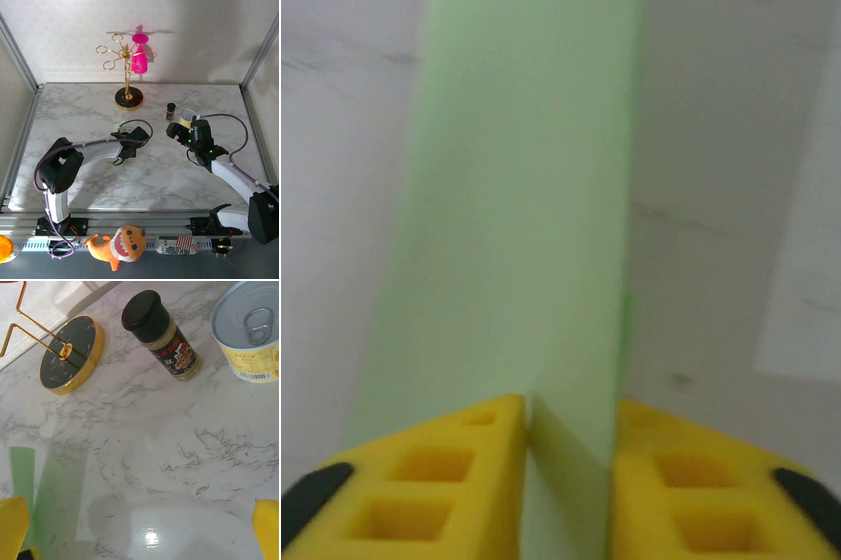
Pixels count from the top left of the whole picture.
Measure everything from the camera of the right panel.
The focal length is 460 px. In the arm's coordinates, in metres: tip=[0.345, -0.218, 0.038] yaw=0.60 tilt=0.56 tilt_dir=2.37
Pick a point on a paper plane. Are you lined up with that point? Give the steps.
Paper plane: pixel (525, 233)
Where the gripper would land: (563, 420)
Error right in the image ≈ -0.014 m
Error up in the image ≈ 0.043 m
Image right, in the arm's axes = (cos(yaw), sin(yaw)) = (cos(0.60), sin(0.60)) = (0.825, 0.565)
Image up, in the arm's axes = (-sin(yaw), cos(yaw)) = (-0.565, 0.825)
Move = error right × image right + error up × image up = -0.014 × (0.825, 0.565) + 0.043 × (-0.565, 0.825) = (-0.036, 0.028) m
Target = tip + move = (0.345, -0.218) + (-0.036, 0.028) = (0.309, -0.190) m
Distance to move = √((-0.036)² + 0.028²) = 0.046 m
Lined up (within 0.02 m)? 0.046 ≥ 0.02, so no
